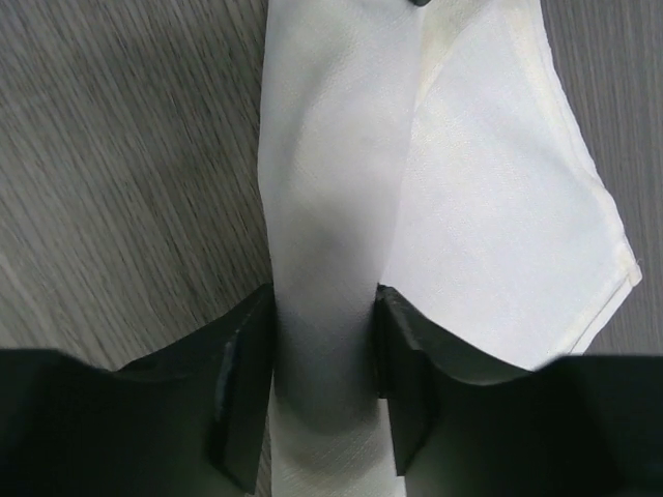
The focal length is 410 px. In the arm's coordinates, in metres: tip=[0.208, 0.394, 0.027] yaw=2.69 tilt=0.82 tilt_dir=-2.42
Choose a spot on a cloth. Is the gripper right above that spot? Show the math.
Cloth: pixel (427, 170)
Going straight down, the gripper lands at: (325, 297)
Error right in the image ≈ 0.048 m
Error up in the image ≈ 0.048 m
Image right, in the arm's axes = (cos(yaw), sin(yaw)) = (cos(2.69), sin(2.69)) = (-0.900, 0.436)
Image up, in the arm's axes = (-sin(yaw), cos(yaw)) = (-0.436, -0.900)
Move = error right * image right + error up * image up = 0.048 * (-0.900, 0.436) + 0.048 * (-0.436, -0.900) = (-0.064, -0.022) m
Goal = tip + move = (0.208, 0.394) + (-0.064, -0.022) = (0.144, 0.372) m
Distance to move = sqrt((-0.064)^2 + (-0.022)^2) = 0.068 m
Lined up (within 0.02 m)? 0.068 >= 0.02, so no
